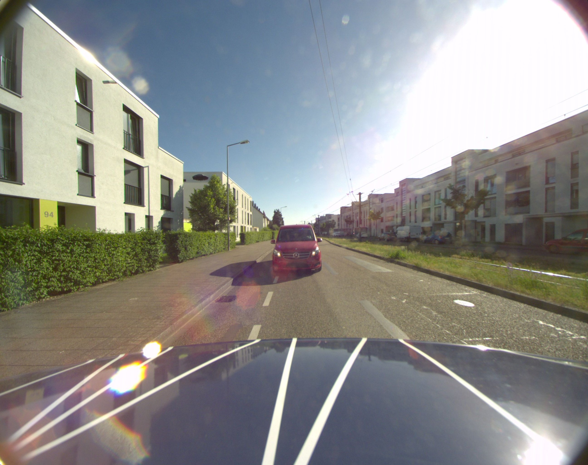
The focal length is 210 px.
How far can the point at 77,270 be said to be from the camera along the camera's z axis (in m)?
4.97

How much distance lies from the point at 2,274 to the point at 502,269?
14.8 meters

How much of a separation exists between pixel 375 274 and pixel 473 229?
27478 millimetres

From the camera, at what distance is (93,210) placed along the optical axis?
921cm

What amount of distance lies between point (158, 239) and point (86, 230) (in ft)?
14.4

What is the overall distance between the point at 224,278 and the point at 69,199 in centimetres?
712

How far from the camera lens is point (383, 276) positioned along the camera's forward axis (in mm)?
7301

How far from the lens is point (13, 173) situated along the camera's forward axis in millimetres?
6658

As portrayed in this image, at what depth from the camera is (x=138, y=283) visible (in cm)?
638

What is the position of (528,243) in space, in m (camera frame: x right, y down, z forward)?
(22.25, 0.83, 19.70)

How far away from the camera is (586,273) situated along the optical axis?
734 cm

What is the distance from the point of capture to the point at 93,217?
30.3ft

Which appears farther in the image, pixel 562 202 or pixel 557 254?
pixel 562 202

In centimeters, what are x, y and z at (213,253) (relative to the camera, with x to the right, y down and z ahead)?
(-551, 122, 1388)

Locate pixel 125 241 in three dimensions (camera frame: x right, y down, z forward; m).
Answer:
(-5.29, 0.22, 6.44)

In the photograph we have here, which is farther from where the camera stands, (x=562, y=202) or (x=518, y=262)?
(x=562, y=202)

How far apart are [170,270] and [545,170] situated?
3356 centimetres

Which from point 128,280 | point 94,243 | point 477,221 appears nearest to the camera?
point 94,243

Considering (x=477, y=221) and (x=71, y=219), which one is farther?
(x=477, y=221)

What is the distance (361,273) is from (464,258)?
7.52 m

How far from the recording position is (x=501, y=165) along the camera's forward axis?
25.1 metres

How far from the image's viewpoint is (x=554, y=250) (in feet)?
46.6

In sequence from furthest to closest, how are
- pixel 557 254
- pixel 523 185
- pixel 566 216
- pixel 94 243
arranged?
pixel 523 185 → pixel 566 216 → pixel 557 254 → pixel 94 243
